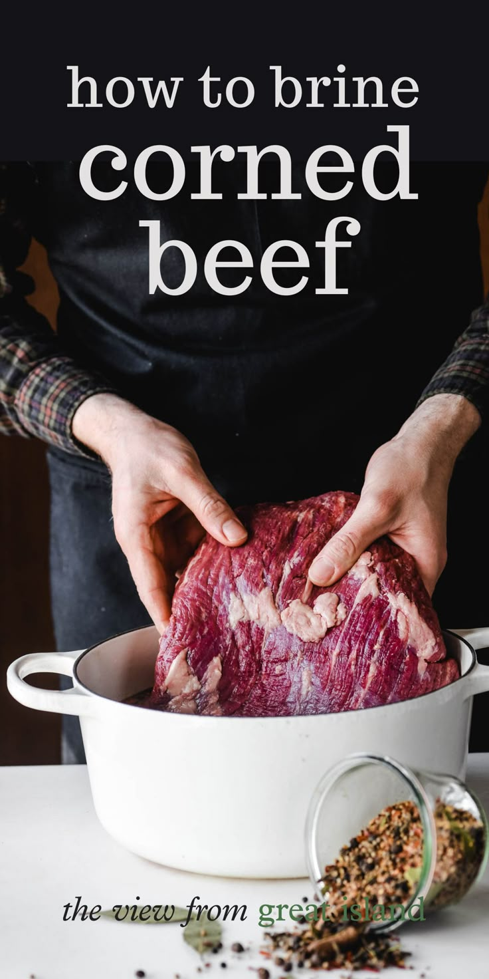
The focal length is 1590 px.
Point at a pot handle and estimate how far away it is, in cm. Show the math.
Location: (47, 696)
Opposite edges: (10, 665), (93, 707)
Size in pixels = √((93 − 10)² + (707 − 665)²) = 93 px
Real size ≈ 6.7 cm
Distance from the camera = focal length × real size / size in pixels = 1590 × 6.7 / 93 = 114.5 cm
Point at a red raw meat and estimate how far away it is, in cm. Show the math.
Location: (297, 622)
Opposite edges: (163, 636), (435, 616)
Size in pixels = √((435 − 163)² + (636 − 616)²) = 273 px
Real size ≈ 21.0 cm
Distance from the camera = focal length × real size / size in pixels = 1590 × 21.0 / 273 = 122.3 cm
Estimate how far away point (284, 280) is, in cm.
147.4
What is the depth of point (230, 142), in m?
1.46
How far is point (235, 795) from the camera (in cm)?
105.6
